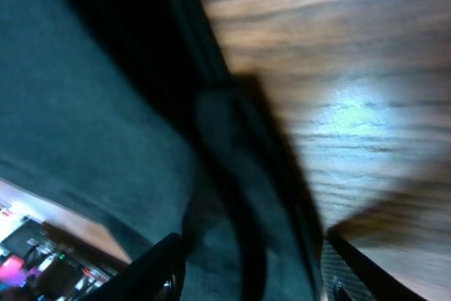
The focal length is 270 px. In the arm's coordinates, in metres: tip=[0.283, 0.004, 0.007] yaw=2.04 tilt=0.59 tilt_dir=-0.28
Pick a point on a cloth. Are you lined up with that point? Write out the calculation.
Cloth: pixel (238, 166)
Going straight down, the gripper lands at: (259, 233)
Error right in the picture ≈ -0.009 m
Error up in the picture ≈ 0.029 m
Picture right, in the arm's axes = (cos(yaw), sin(yaw)) = (cos(2.04), sin(2.04)) = (-0.452, 0.892)
Picture up, in the arm's axes = (-sin(yaw), cos(yaw)) = (-0.892, -0.452)
Move = error right × picture right + error up × picture up = -0.009 × (-0.452, 0.892) + 0.029 × (-0.892, -0.452) = (-0.022, -0.021) m
Goal = tip + move = (0.283, 0.004) + (-0.022, -0.021) = (0.261, -0.017) m
Distance to move = √((-0.022)² + (-0.021)²) = 0.030 m
Lined up (within 0.02 m)? 0.030 ≥ 0.02, so no
